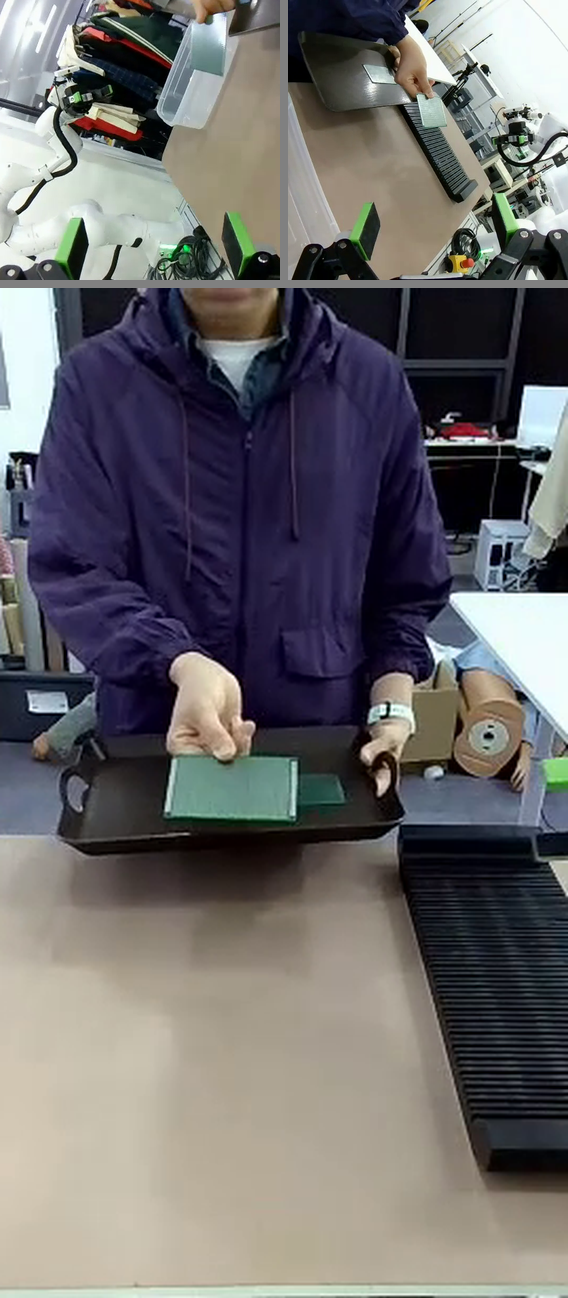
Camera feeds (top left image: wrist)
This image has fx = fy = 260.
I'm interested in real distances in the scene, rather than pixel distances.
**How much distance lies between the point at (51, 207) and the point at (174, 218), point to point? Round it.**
4 feet

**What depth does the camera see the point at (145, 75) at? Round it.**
6 feet

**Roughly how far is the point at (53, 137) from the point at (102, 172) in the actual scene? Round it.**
4 feet

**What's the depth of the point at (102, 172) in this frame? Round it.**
6 feet

